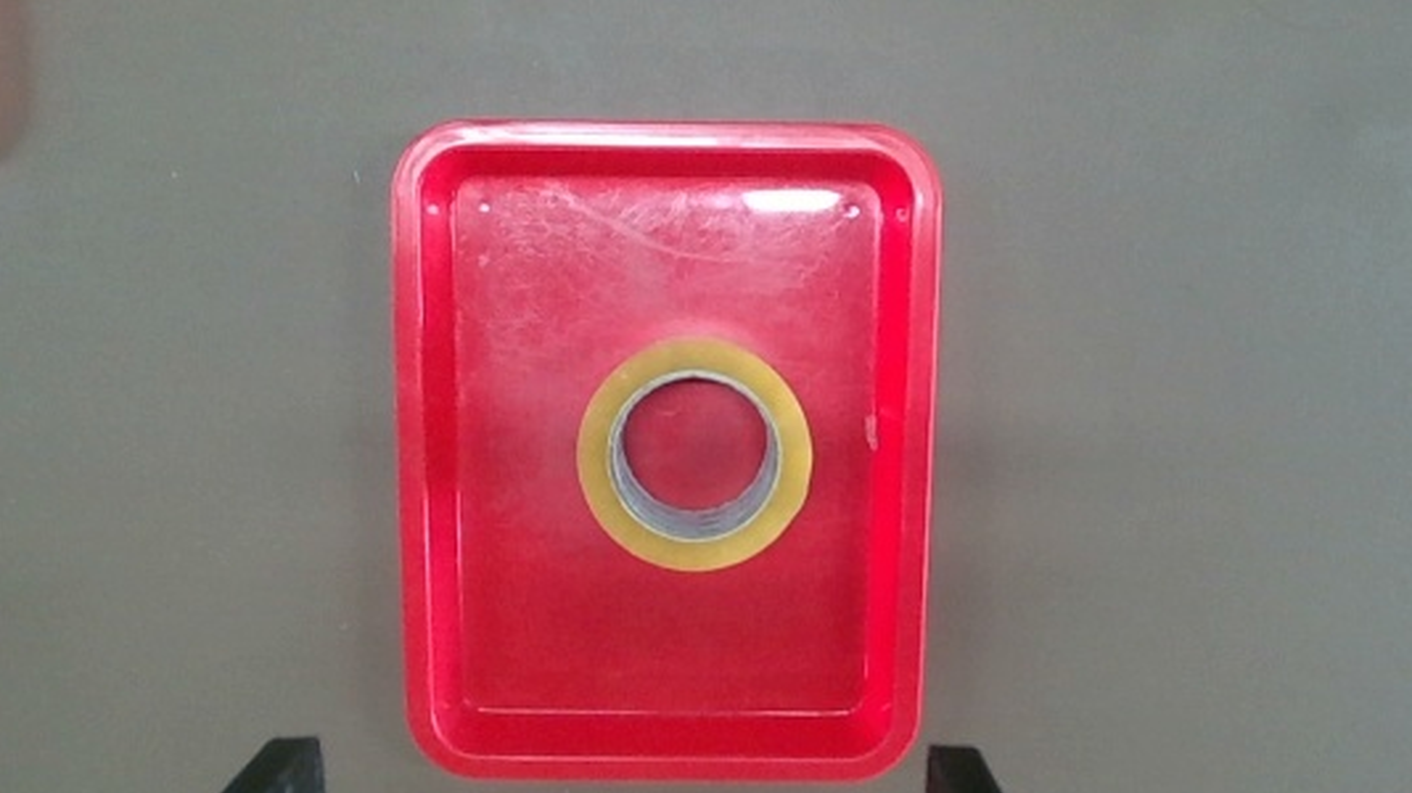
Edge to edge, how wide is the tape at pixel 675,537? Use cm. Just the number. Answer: 11.2
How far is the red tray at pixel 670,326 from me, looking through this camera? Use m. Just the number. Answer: 0.528
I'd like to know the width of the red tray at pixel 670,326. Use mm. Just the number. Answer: 264
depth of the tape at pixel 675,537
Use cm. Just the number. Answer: 49.3
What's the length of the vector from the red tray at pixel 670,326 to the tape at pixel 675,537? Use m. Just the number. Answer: 0.110
